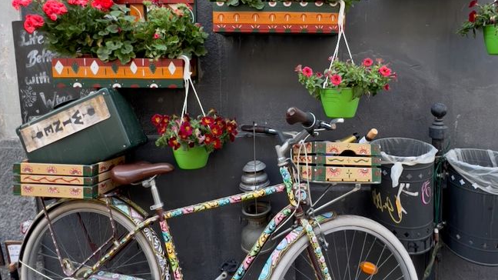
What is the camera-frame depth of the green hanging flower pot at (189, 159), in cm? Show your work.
Edge pixels: (173, 154), (210, 154)
Physical size across the line of sight ≈ 25.1 cm
Size in pixels = 210 − 173 = 37 px
Focal length ≈ 370 px
Depth = focal length × physical size / size in pixels = 370 × 25.1 / 37 = 251.0 cm
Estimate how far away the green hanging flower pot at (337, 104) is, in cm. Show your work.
Edge pixels: (319, 100), (359, 100)
Physical size across the line of sight ≈ 24.9 cm
Size in pixels = 359 − 319 = 40 px
Depth = focal length × physical size / size in pixels = 370 × 24.9 / 40 = 230.3 cm
